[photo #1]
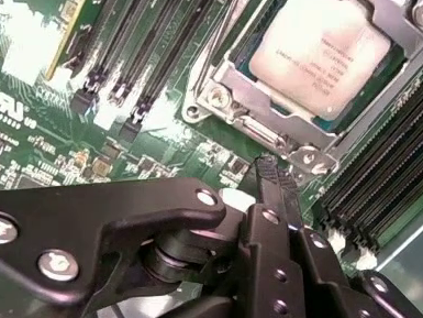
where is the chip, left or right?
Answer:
Right
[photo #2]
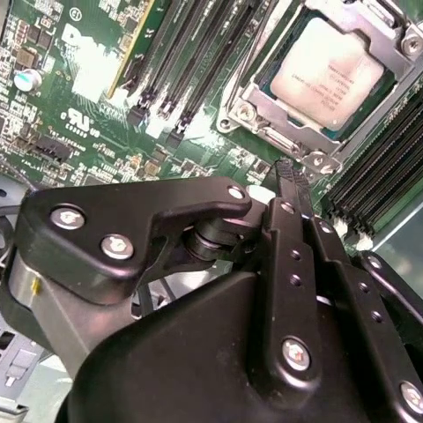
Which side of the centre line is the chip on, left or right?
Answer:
Right
